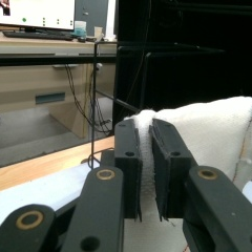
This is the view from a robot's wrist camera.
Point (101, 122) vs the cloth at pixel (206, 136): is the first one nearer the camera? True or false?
False
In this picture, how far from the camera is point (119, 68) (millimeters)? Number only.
1451
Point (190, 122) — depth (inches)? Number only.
4.8
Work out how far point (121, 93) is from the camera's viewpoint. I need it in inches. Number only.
61.3
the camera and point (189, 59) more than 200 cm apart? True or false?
False
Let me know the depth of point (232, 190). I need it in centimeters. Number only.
6.2
